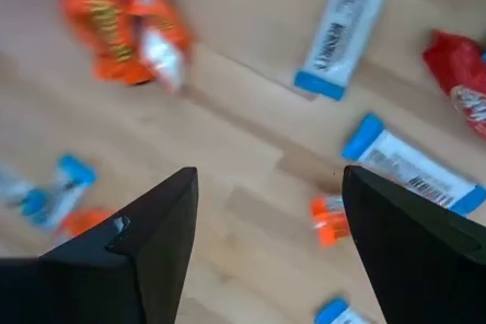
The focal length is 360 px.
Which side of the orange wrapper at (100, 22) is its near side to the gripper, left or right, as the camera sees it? right
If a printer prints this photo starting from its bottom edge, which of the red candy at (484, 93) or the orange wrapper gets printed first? the red candy
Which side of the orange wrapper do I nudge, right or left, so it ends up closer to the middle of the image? left
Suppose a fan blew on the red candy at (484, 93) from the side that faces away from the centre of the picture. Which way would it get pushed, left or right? left
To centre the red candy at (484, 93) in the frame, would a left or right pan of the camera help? right
